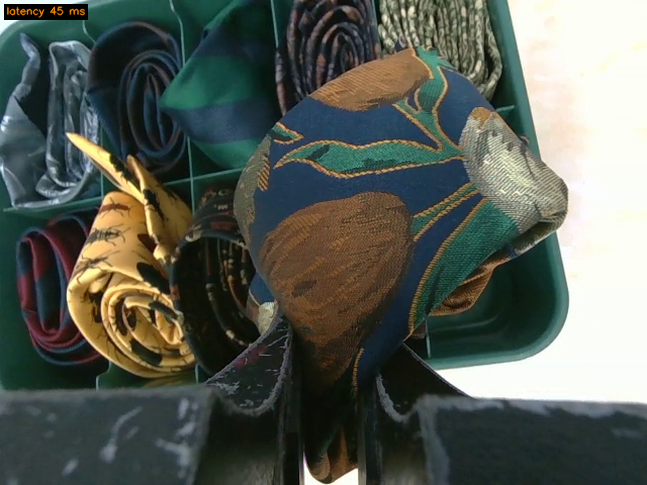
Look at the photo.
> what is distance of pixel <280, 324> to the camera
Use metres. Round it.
approx. 0.10m
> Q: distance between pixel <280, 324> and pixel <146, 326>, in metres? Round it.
approx. 0.17m
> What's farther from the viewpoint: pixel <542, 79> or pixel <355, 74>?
pixel <542, 79>
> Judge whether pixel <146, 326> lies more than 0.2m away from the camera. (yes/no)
yes
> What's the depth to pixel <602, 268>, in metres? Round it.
approx. 0.26m
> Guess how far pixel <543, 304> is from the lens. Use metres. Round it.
approx. 0.20m
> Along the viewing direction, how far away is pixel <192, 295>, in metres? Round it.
approx. 0.22m
